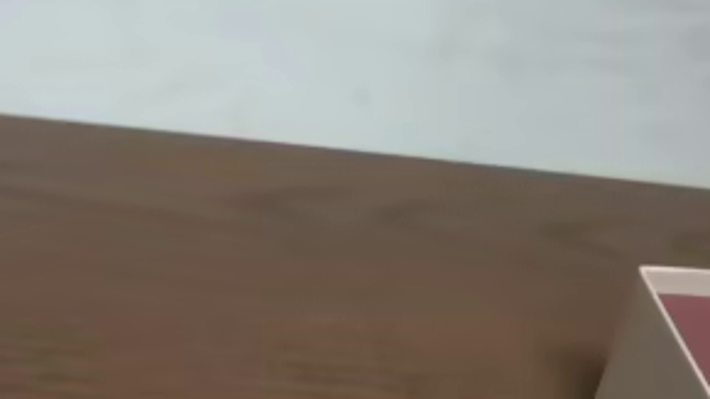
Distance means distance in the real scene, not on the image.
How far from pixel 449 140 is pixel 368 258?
0.173 meters

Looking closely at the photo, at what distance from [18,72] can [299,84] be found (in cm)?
19.7

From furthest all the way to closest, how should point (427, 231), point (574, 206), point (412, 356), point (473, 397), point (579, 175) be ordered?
point (579, 175), point (574, 206), point (427, 231), point (412, 356), point (473, 397)

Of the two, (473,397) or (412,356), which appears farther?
(412,356)

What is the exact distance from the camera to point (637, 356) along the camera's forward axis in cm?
29.4

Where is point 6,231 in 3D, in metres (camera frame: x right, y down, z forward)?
(-0.194, 0.019, 0.464)

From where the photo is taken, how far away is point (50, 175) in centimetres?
52.8

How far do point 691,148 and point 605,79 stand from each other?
0.096 metres

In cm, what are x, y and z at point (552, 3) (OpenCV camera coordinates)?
(13.9, -13.6, 56.6)

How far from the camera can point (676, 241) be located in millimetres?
540

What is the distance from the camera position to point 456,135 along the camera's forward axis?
613mm

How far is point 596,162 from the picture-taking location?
62.2cm

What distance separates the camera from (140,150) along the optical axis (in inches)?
22.69

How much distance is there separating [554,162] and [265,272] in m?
0.278

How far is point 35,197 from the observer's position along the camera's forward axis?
1.647 feet

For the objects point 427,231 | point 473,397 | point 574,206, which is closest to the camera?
point 473,397

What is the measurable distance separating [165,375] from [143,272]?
0.090 m

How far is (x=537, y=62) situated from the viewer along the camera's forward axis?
58.6cm

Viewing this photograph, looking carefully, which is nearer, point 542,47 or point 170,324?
point 170,324

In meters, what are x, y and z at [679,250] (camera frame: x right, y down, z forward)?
(0.223, 0.035, 0.529)

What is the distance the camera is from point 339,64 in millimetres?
589

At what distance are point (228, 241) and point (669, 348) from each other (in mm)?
280
